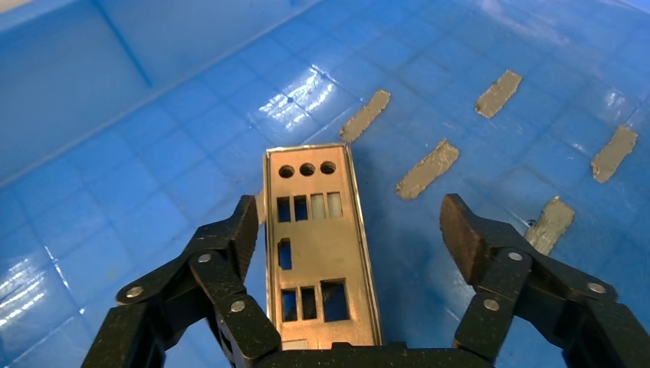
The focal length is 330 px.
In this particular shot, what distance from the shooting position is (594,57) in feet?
0.834

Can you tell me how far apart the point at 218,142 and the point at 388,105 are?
123 millimetres

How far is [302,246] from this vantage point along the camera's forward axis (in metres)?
0.171

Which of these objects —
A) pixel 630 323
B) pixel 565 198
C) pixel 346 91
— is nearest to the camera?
pixel 630 323

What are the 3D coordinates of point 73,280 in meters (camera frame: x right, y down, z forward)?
(-0.142, 0.052, 0.187)

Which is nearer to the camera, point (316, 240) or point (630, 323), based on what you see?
point (630, 323)

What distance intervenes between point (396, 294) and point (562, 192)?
0.120m

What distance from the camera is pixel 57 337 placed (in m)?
0.172

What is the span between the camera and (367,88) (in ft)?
0.817

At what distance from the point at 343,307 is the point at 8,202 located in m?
0.227

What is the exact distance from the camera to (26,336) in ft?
0.568

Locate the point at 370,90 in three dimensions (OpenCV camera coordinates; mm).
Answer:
(33, -73, 248)

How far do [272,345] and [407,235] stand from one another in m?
0.129

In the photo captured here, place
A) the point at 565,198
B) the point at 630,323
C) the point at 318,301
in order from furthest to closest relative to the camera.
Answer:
the point at 565,198 > the point at 318,301 > the point at 630,323

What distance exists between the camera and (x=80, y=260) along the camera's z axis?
0.632ft

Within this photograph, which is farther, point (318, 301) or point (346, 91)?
point (346, 91)

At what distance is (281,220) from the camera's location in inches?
7.25

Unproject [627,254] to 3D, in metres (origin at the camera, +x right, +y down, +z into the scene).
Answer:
(0.165, 0.037, 0.181)

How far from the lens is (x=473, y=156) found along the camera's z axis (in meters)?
0.216

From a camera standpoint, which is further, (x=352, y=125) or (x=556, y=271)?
(x=352, y=125)

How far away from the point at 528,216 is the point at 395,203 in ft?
0.252

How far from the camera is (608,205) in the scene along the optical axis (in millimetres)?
195

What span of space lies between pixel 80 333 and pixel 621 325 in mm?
225
